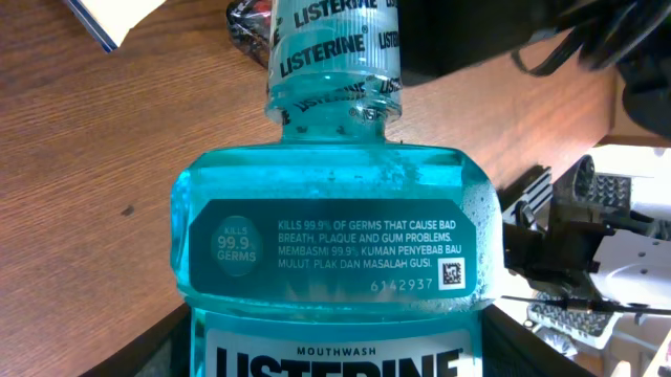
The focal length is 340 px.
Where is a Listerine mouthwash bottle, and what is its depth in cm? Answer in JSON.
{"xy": [339, 254], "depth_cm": 6.4}
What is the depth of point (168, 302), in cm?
27.1
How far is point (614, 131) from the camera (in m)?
0.78
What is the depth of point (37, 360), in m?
0.23
